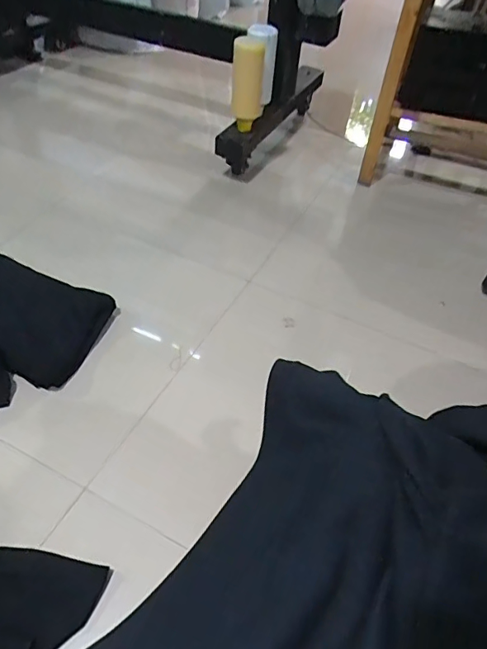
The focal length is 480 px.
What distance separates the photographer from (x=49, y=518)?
76.0 centimetres

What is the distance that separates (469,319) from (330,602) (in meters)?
0.969

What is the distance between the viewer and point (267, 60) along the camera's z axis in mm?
1393

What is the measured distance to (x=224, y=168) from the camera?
1.535 m

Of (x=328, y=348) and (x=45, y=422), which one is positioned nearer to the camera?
(x=45, y=422)

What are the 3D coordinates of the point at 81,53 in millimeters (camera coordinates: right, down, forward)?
(-765, -1278, 2267)

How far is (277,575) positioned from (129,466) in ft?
1.847

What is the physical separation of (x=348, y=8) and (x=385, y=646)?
5.472 feet

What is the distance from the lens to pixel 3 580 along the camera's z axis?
69.1 cm

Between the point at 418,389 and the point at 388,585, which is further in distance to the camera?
the point at 418,389

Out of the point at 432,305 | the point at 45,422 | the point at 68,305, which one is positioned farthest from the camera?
the point at 432,305

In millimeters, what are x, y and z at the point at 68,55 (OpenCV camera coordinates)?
(-840, -1287, 2304)

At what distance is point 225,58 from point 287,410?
157.7 centimetres

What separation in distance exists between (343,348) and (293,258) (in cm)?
26.9

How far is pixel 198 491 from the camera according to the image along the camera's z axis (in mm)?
790

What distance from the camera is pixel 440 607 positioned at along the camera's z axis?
0.941ft

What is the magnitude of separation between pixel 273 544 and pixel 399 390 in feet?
2.703

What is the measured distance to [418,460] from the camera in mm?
329

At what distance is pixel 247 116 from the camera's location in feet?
4.900

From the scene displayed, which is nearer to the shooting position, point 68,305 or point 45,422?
point 45,422

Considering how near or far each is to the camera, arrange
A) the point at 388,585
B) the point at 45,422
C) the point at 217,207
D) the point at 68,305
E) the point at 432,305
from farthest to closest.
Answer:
the point at 217,207 → the point at 432,305 → the point at 68,305 → the point at 45,422 → the point at 388,585

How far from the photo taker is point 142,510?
0.777 metres

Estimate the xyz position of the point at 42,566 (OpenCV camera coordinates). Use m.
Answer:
(-0.297, 0.357, 0.712)
